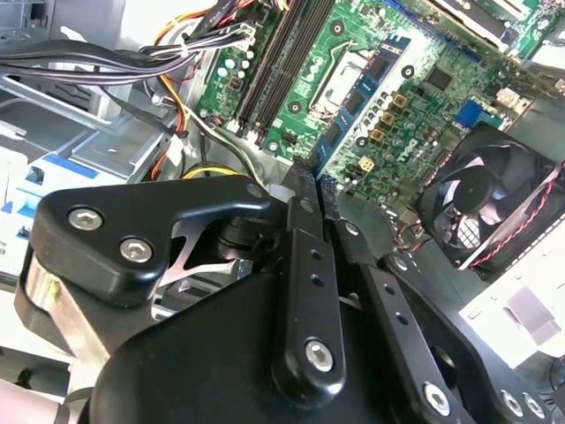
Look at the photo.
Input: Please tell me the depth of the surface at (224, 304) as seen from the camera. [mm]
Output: about 74 millimetres
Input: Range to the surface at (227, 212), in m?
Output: about 0.102 metres
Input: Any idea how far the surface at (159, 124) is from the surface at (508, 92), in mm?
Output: about 290 millimetres
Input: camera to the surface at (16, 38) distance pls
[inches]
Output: about 11.2 inches
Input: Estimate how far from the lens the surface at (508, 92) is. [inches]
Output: about 11.7 inches
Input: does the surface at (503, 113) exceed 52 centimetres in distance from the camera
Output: no
